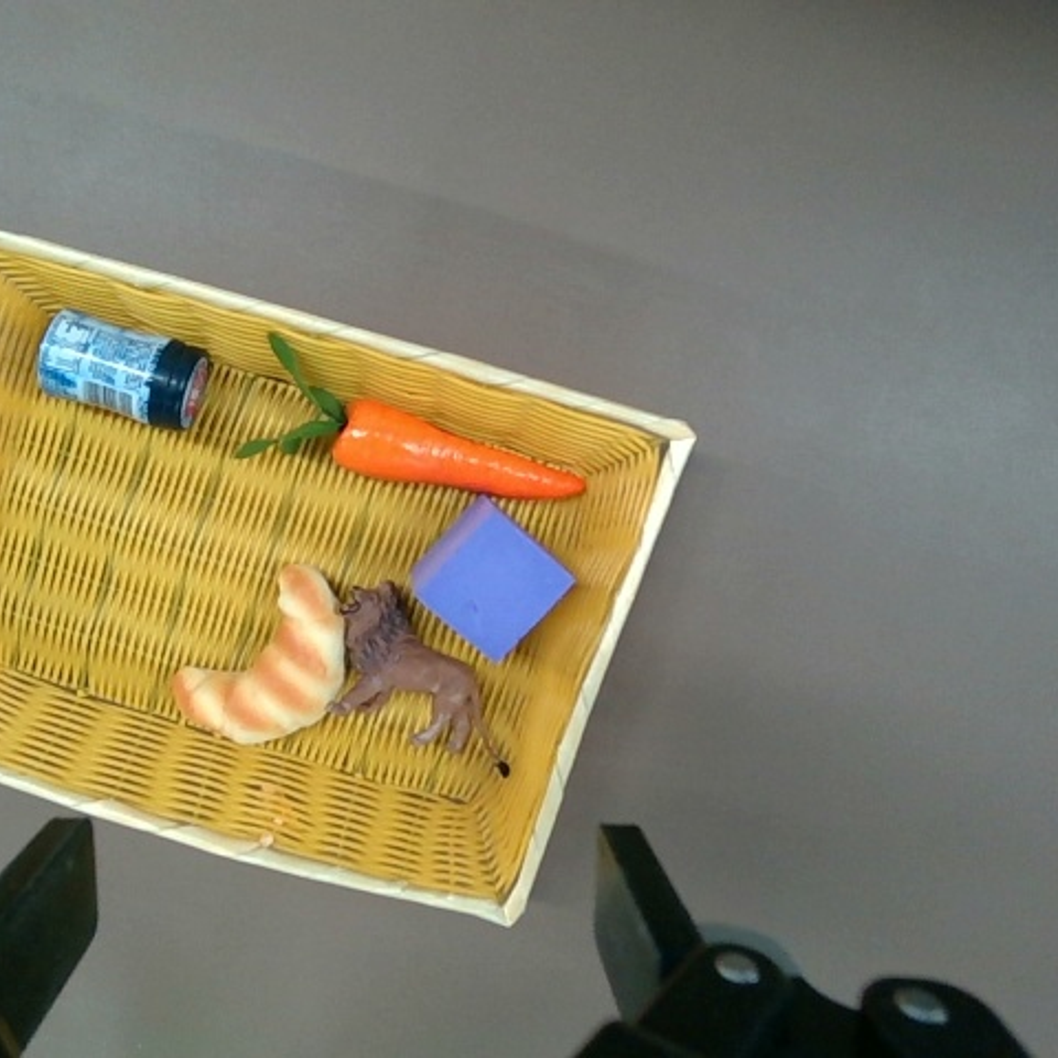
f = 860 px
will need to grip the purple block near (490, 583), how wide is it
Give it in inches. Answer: 2.7
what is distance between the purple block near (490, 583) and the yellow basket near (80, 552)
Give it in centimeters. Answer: 24.9
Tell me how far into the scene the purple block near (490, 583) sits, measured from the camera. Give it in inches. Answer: 17.5
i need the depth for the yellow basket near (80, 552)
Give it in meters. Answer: 0.510
